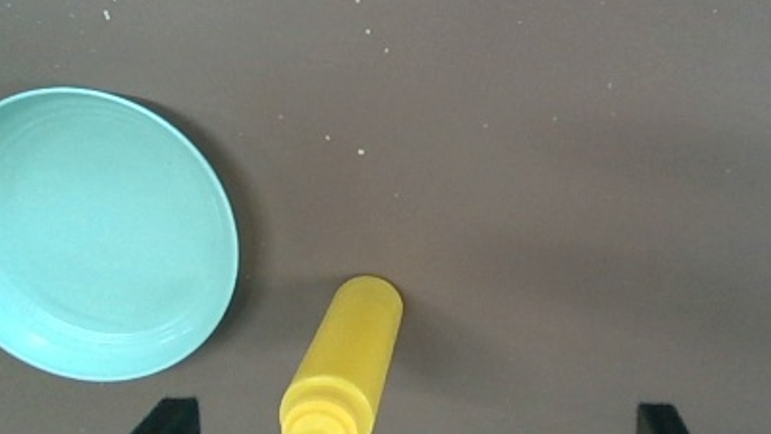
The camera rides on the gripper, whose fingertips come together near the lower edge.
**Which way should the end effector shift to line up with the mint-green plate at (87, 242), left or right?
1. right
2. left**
2. left

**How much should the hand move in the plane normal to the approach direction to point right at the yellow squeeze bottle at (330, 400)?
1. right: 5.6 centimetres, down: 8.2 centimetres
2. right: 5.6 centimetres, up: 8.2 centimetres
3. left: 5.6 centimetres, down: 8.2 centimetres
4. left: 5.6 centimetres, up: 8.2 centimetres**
3. left: 5.6 centimetres, down: 8.2 centimetres

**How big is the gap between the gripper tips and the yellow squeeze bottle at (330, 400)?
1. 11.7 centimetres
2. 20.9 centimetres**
2. 20.9 centimetres

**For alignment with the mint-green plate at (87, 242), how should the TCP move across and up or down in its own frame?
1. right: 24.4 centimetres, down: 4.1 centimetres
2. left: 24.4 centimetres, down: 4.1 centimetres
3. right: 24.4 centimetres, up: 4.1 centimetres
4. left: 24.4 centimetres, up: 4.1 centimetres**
2. left: 24.4 centimetres, down: 4.1 centimetres

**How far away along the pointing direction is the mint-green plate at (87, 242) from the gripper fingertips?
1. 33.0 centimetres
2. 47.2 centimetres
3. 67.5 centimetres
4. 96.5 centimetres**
1. 33.0 centimetres

